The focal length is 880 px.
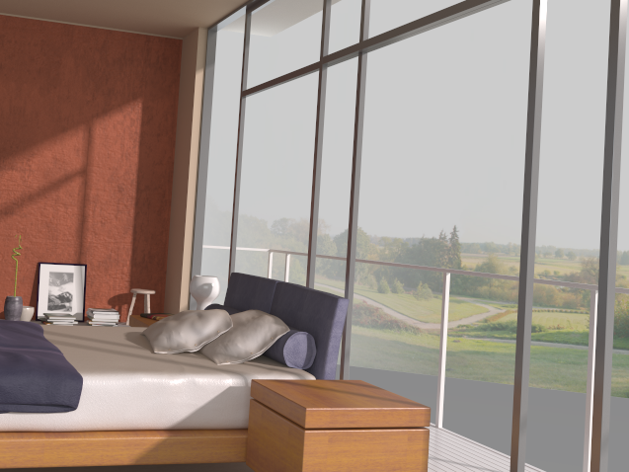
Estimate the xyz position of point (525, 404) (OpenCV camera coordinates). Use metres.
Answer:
(0.87, 0.69, 3.76)

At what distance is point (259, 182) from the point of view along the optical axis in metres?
25.9

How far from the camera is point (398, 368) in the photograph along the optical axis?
24736 mm

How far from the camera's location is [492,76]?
24171 mm

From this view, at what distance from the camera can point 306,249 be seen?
83.6 ft

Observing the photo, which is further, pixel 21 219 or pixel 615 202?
pixel 21 219

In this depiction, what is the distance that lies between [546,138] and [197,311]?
20.3 metres

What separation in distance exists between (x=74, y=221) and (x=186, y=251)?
115cm

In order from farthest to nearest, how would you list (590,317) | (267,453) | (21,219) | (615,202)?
(21,219) → (590,317) → (267,453) → (615,202)

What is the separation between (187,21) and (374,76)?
17474 millimetres

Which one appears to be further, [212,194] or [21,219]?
[212,194]

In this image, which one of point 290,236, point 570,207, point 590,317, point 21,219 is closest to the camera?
point 590,317

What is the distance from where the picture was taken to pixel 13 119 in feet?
26.5

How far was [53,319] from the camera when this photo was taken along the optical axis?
781 centimetres

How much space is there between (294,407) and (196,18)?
5.15 m

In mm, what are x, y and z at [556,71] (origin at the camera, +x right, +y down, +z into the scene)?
(6420, -4392, 23742)

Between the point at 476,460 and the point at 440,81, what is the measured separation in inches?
808

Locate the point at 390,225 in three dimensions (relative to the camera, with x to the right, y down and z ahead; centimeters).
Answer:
(211, -30, 2485)

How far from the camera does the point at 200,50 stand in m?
8.21

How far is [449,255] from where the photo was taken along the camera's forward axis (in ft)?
80.1

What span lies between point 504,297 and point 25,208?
58.3 feet

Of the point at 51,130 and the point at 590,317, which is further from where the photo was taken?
the point at 51,130

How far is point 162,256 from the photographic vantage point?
8702 millimetres
